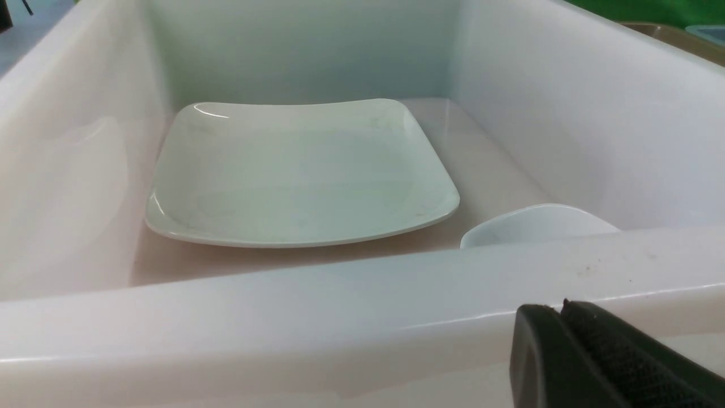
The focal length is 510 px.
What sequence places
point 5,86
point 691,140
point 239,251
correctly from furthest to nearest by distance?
point 239,251
point 691,140
point 5,86

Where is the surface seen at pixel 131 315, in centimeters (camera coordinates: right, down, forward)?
(-6.1, 2.7, 13.5)

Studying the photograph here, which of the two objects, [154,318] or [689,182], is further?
[689,182]

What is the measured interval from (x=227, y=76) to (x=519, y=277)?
506 mm

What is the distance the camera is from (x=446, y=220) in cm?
41.1

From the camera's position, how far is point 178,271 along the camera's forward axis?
0.35 m

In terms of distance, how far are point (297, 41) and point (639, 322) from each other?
501 millimetres

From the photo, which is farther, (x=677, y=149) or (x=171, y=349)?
(x=677, y=149)

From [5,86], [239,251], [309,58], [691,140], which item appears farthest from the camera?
[309,58]

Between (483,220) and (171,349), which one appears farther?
(483,220)

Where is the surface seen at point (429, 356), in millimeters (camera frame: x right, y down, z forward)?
(17, 39, 137)

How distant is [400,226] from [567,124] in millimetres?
169

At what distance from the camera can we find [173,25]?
0.54 metres

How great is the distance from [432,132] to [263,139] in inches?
7.06

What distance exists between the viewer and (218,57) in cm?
56.4

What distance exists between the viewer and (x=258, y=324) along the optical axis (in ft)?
0.44

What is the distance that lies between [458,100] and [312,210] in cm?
28.7

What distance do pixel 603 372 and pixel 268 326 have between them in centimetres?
7.9

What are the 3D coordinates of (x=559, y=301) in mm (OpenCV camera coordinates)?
(52, 24, 136)

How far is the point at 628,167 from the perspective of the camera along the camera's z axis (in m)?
0.36

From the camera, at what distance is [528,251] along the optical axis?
0.500 ft

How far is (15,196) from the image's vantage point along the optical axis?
23.3cm

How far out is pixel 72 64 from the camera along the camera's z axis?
315mm
